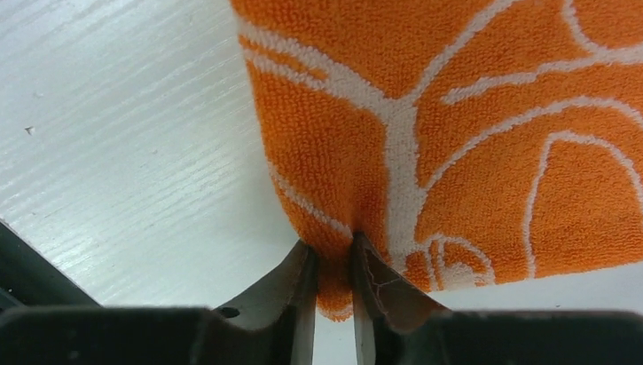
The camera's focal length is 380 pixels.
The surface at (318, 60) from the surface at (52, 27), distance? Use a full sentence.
As the crow flies, the surface at (318, 60) to the surface at (52, 27) is 7.6 centimeters.
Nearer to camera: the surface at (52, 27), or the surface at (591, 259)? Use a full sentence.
Comparing the surface at (52, 27) and the surface at (591, 259), the smaller distance from the camera belongs to the surface at (52, 27).
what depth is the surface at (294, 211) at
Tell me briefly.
The surface at (294, 211) is at a depth of 13.1 centimeters.
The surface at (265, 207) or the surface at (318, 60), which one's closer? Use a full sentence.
Between the surface at (318, 60) and the surface at (265, 207), the one closer to the camera is the surface at (318, 60).
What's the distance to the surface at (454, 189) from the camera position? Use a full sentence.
In camera coordinates, the surface at (454, 189) has a depth of 13.5 centimeters.
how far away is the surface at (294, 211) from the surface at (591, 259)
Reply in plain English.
Straight-line distance, the surface at (591, 259) to the surface at (294, 211): 12.1 centimeters.
